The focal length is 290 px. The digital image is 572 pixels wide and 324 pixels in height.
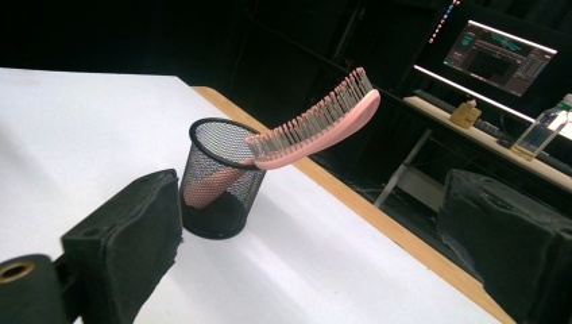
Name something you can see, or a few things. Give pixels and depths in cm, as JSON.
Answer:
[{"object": "bottle", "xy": [547, 128], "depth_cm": 104.0}, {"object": "cup", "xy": [223, 180], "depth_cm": 26.8}, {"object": "monitor", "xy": [503, 57], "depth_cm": 130.4}]

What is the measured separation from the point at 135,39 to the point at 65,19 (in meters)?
0.247

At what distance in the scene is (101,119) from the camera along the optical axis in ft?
1.319

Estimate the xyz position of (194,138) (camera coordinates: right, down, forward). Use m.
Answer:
(-0.081, -0.021, 0.264)

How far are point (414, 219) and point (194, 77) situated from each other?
1648 millimetres

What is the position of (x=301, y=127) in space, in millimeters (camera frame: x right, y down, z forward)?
(13, -27, 231)

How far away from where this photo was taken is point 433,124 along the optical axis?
1.015 metres

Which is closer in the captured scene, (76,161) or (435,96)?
(76,161)

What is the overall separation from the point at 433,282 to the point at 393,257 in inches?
2.37

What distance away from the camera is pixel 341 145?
76.15 inches

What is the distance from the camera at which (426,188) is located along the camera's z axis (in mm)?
1628

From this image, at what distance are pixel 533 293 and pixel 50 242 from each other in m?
0.303

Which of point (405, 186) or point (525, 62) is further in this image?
point (405, 186)

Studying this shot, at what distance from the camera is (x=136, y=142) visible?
0.392 meters

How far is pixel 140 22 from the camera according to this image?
1160mm

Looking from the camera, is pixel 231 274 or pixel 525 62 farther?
pixel 525 62

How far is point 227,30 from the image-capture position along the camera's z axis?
4.527ft

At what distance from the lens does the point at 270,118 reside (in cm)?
178.9
